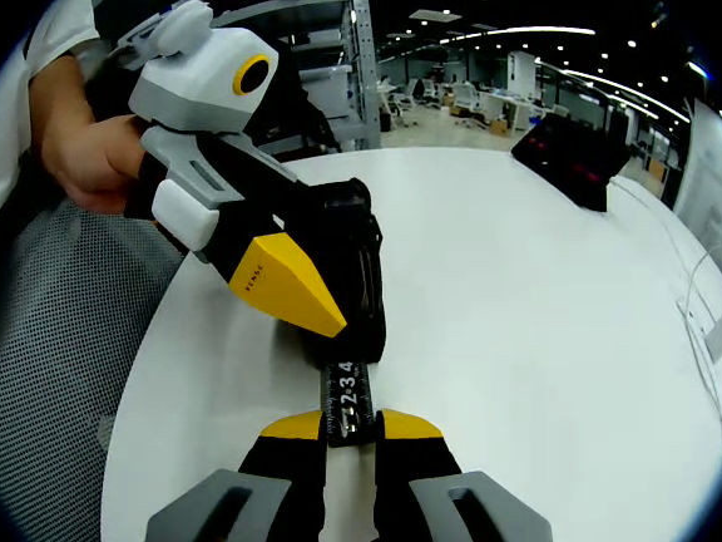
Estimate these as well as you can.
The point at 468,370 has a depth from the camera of 136 millimetres.
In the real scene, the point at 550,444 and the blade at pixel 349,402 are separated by 117 millimetres, point to point.
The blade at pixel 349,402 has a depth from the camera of 113 millimetres.
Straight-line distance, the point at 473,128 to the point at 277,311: 4127 millimetres.
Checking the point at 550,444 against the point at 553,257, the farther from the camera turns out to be the point at 553,257.
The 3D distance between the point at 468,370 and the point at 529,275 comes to 104 millimetres.
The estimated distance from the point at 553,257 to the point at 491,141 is 3416 millimetres.
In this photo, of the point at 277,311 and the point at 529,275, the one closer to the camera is the point at 277,311.
